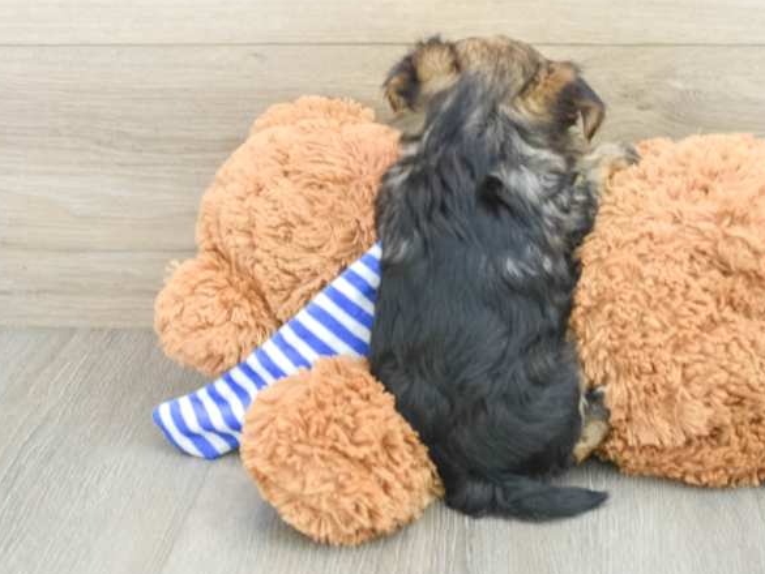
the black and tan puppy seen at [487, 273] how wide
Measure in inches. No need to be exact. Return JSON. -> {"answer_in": 4}
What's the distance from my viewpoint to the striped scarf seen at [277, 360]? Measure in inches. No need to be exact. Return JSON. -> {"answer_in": 27}
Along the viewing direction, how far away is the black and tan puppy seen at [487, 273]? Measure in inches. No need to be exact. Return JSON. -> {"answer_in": 25}
